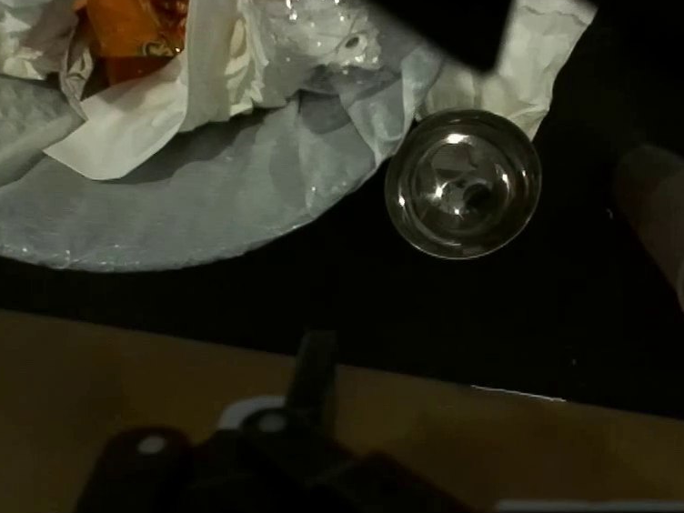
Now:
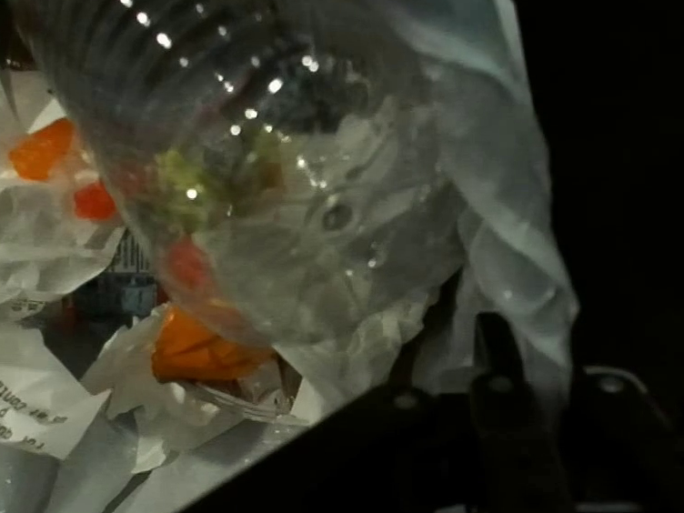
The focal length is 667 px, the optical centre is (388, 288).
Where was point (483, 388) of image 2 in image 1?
on the gripper
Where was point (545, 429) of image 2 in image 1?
on the gripper
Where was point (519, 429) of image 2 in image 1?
on the gripper
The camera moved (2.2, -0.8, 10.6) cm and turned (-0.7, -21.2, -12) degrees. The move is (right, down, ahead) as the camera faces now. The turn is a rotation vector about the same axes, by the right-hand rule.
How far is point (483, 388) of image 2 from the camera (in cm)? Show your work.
Same point in image 1: it moves with the camera, so can't triangulate
Depth ~ 12.7 cm
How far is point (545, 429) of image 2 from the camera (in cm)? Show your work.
Same point in image 1: it moves with the camera, so can't triangulate
Depth ~ 10.7 cm
